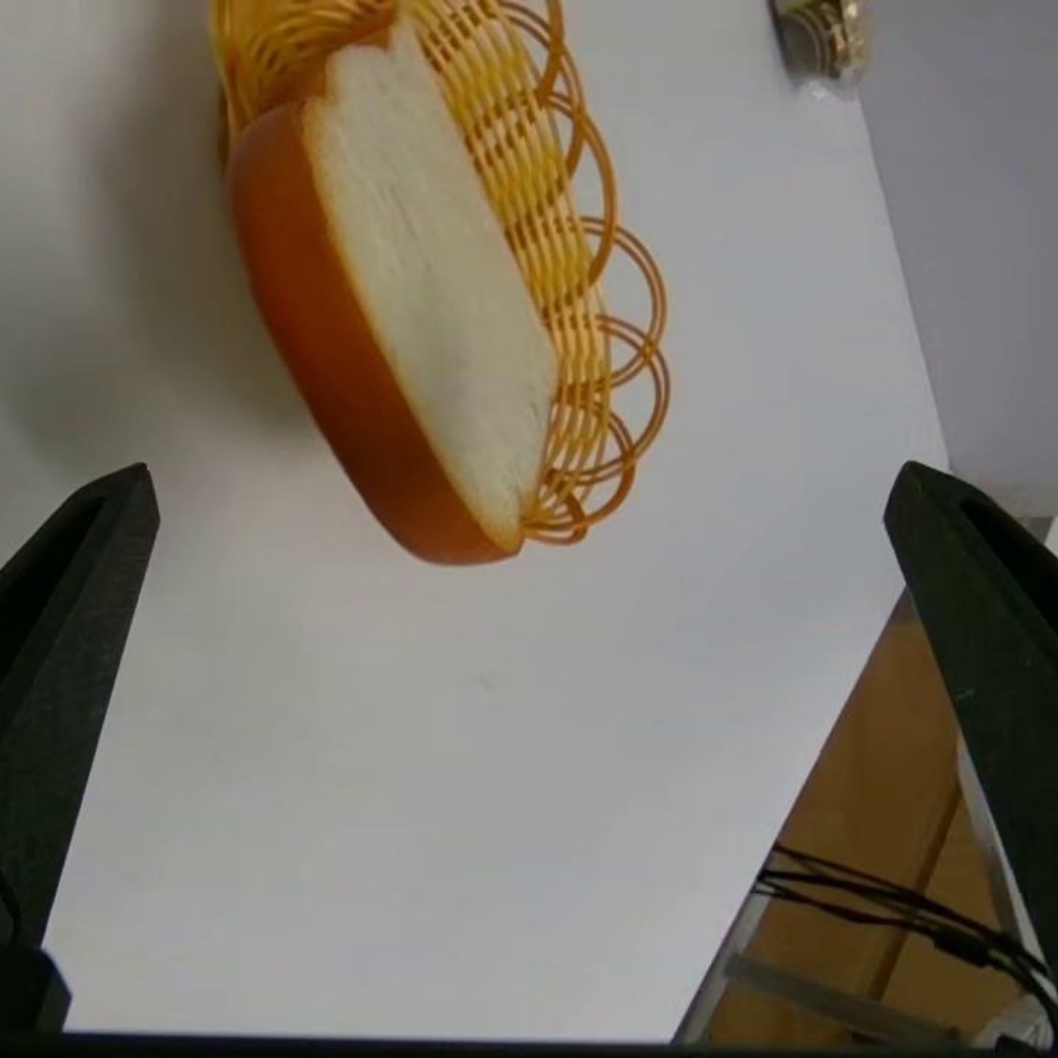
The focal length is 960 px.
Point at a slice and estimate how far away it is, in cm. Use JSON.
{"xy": [393, 299], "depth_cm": 17.2}
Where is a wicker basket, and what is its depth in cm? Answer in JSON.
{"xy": [517, 93], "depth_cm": 26.8}
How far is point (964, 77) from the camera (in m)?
0.485
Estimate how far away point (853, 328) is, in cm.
51.6
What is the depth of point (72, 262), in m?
0.223
